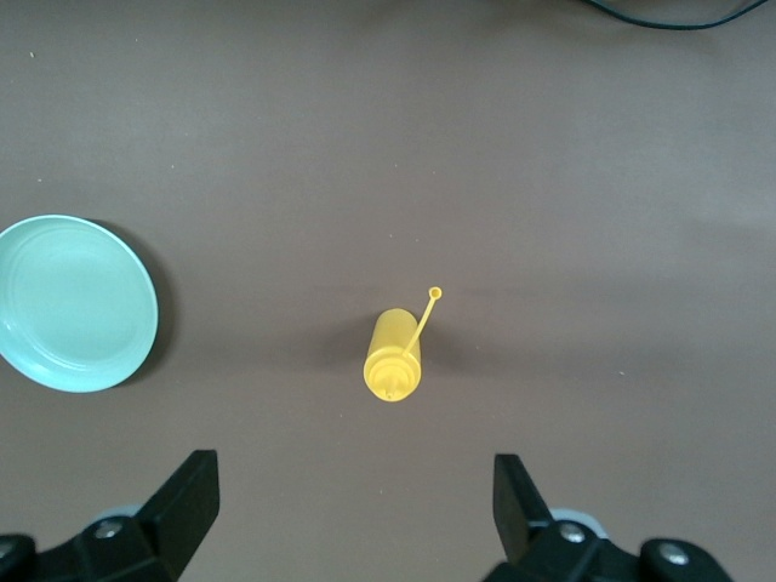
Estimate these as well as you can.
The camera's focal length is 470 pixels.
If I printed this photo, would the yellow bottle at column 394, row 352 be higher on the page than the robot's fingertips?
Yes.
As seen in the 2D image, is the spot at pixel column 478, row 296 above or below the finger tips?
In the 2D image, the spot at pixel column 478, row 296 is above the finger tips.
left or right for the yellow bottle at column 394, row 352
For the yellow bottle at column 394, row 352, it's right.
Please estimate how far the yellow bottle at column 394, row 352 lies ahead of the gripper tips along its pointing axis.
Around 22.4 cm to go.
